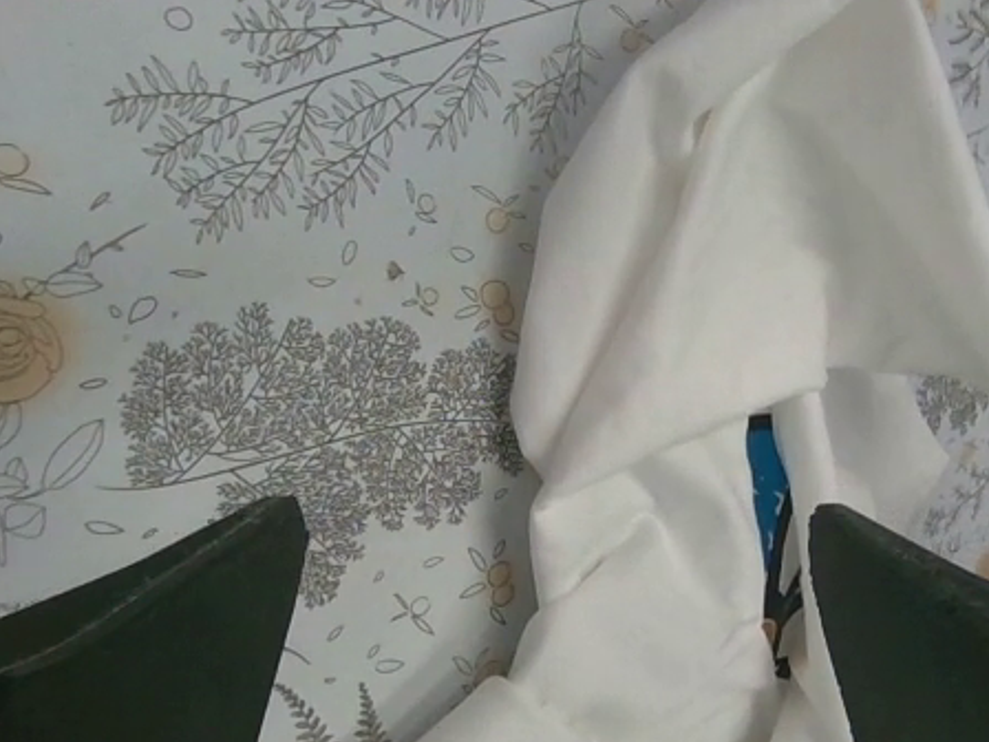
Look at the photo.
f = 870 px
Is the cloth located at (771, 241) positioned to the left or right of the gripper in this frame?
=> Right, as far as I can tell.
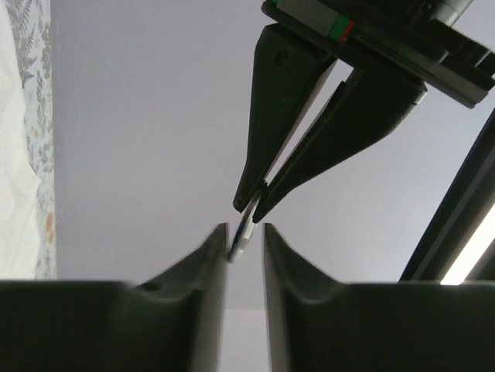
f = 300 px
Is the white T-shirt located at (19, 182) positioned to the left or right of the gripper in this frame?
=> Left, as far as I can tell.
